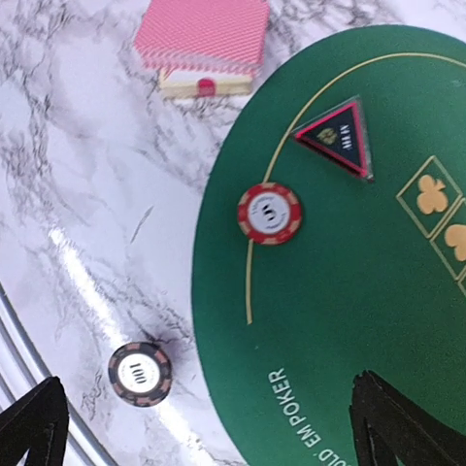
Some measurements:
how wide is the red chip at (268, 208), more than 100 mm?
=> nope
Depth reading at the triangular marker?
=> 226 mm
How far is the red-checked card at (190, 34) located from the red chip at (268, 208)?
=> 132 mm
